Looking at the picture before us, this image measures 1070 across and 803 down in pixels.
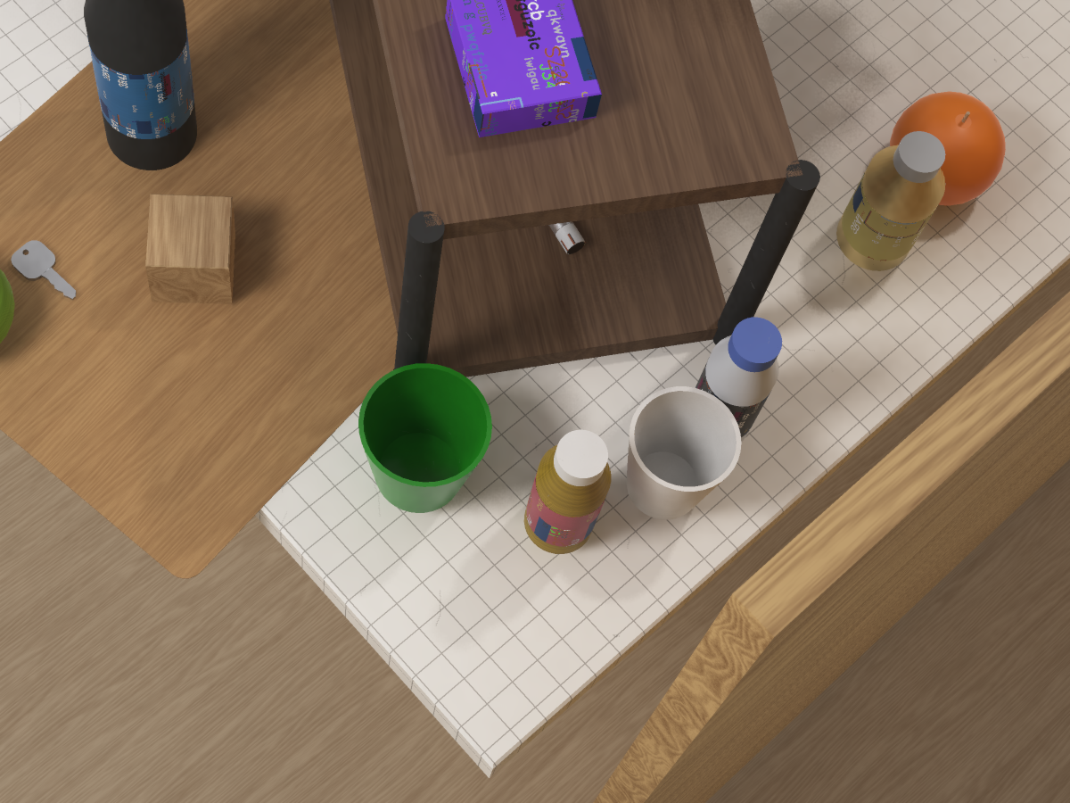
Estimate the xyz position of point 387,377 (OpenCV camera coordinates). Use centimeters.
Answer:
(-8.8, -1.4, 114.0)

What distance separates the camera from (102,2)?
111.9 centimetres

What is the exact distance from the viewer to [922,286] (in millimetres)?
1294

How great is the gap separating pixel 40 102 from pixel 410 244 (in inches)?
14.81

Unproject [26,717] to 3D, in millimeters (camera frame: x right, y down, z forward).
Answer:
(-519, 323, 1950)

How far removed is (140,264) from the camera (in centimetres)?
123.7

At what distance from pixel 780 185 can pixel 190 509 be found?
41.0cm

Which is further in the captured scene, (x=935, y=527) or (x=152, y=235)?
(x=152, y=235)

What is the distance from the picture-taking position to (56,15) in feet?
4.282

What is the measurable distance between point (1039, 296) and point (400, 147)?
47.90 inches

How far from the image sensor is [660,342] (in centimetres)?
124.5

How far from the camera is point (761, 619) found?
639mm

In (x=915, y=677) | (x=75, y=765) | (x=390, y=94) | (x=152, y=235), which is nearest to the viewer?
(x=152, y=235)

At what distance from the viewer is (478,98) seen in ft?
3.395

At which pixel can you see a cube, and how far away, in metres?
(191, 249), 1.189 metres

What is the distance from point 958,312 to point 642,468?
0.947 ft

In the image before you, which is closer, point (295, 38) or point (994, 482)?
point (994, 482)

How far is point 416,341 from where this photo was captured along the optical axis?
3.737ft

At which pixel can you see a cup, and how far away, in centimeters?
(679, 451), 121.6 centimeters
